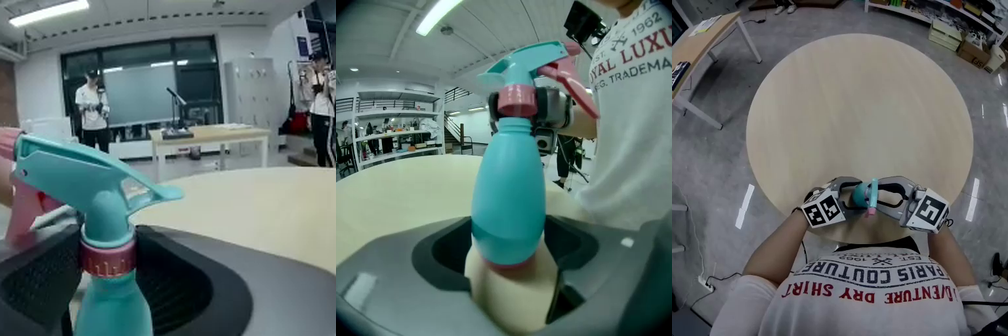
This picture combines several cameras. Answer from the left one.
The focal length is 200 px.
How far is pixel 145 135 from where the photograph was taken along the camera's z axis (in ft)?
14.257

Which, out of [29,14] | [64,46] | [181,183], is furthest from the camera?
[64,46]

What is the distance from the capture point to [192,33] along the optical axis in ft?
12.206

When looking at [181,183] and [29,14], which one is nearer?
[181,183]

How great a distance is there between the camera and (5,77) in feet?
9.745

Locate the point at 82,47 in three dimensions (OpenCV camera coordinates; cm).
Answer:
(-177.8, -265.4, 352.4)

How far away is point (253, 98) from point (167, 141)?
2950 mm

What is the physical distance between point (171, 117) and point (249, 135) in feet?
9.299

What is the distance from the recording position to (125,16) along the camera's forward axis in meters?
2.984

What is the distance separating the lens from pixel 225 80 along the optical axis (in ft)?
12.840

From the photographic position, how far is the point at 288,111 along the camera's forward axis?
4.326 meters

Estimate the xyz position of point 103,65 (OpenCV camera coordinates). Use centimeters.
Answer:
(-134.7, -225.5, 379.9)

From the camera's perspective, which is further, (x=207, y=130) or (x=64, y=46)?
(x=64, y=46)

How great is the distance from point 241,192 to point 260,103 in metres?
3.794

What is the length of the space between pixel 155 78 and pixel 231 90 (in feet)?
5.240

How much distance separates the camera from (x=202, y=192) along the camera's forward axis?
0.591 meters

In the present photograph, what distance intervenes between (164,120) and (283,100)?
2.731 m

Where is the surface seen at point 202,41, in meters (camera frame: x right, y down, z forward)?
(0.912, -2.750, 3.940)

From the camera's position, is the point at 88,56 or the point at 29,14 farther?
the point at 88,56

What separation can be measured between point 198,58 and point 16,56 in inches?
157.99

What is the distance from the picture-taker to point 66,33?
10.338 feet

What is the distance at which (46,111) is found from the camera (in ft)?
12.081

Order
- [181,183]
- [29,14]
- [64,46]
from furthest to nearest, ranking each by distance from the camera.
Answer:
[64,46] > [29,14] > [181,183]
